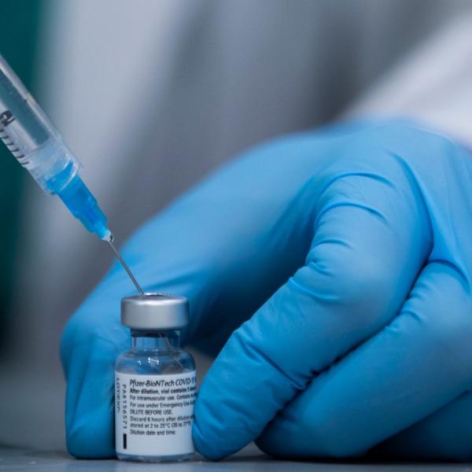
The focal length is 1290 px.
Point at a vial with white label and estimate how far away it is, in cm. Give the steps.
Position in the image: (153, 381)
Edges: (153, 460), (155, 295)
Span in the image = sqrt((155 - 153)^2 + (460 - 295)^2) = 165 px
Real span: about 3.2 cm
Depth = focal length * real span / span in the image = 1290 * 3.2 / 165 = 25.0 cm
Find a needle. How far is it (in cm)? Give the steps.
Position in the image: (125, 267)
Edges: (108, 239), (143, 296)
Span in the image = sqrt((143 - 108)^2 + (296 - 239)^2) = 67 px
Real span: about 1.4 cm
Depth = focal length * real span / span in the image = 1290 * 1.4 / 67 = 27.0 cm
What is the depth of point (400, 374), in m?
0.25
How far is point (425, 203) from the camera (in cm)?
27.3
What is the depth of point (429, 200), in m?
0.27
